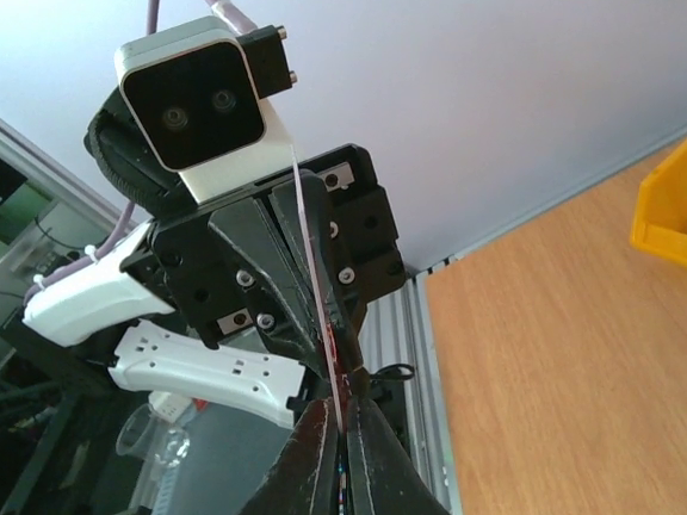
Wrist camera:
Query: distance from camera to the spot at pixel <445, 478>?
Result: 47.9 centimetres.
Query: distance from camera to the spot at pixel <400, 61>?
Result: 57.0 centimetres.
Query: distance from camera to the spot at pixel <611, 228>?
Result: 53.9 centimetres.
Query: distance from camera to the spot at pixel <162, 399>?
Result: 86.1 centimetres.
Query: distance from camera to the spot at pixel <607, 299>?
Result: 48.6 centimetres.
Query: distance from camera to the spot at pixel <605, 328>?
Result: 46.8 centimetres.
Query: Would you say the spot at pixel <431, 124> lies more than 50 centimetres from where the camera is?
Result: Yes.
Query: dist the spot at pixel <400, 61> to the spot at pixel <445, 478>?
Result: 47.6 centimetres.
